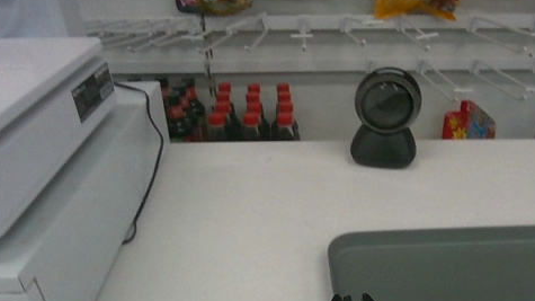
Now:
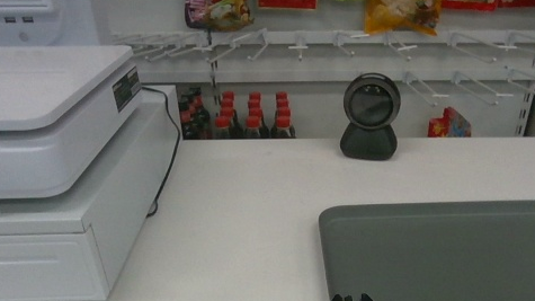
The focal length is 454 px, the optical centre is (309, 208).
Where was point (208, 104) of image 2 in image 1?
[203, 96]
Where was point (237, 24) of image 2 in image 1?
[233, 7]
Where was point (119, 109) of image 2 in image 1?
[83, 119]
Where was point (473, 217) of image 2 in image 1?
[512, 244]
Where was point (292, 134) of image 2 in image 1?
[295, 132]
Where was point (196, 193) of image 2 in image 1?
[183, 211]
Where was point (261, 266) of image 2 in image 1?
out of view
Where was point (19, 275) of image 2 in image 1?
out of view
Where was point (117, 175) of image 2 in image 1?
[77, 204]
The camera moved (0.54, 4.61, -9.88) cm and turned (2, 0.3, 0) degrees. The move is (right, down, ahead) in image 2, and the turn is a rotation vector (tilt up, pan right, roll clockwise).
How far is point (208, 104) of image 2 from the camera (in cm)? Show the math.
Same point in image 1: (203, 96)
Lens distortion: small
Without the rotation = (203, 96) rotated by (-2, -0.3, 0) degrees = (201, 113)
Disparity in y = 113 - 104 = 9 px, too small to triangulate
Depth ~ 123.6 cm
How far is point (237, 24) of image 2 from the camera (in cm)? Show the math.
Same point in image 1: (233, 7)
Lens distortion: small
Without the rotation = (233, 7) rotated by (-2, -0.3, 0) degrees = (232, 26)
Disparity in x = 232 - 237 = -5 px, too small to triangulate
Depth ~ 108.9 cm
